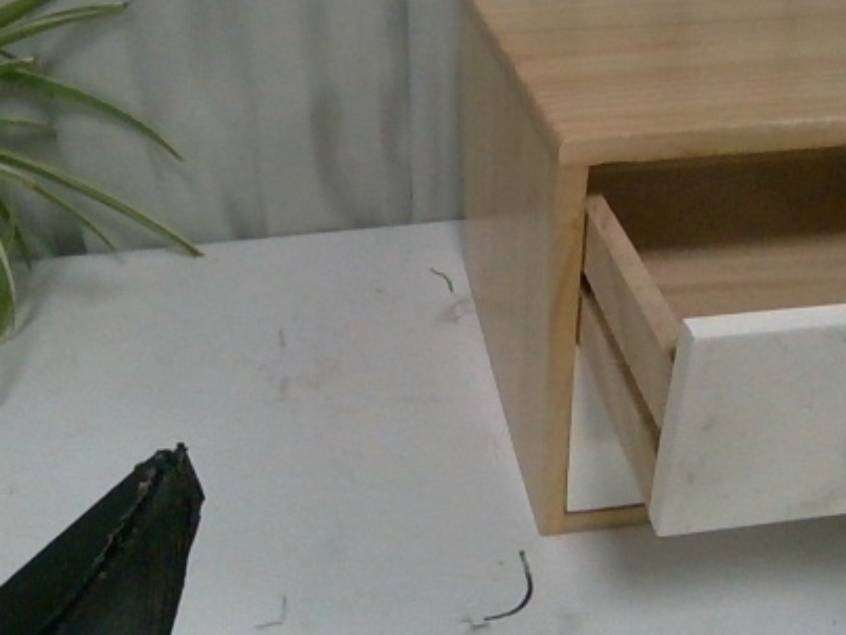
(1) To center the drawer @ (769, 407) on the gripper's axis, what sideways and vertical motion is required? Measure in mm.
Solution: right 84 millimetres and down 81 millimetres
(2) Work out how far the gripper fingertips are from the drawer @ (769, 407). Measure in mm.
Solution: roughly 155 millimetres
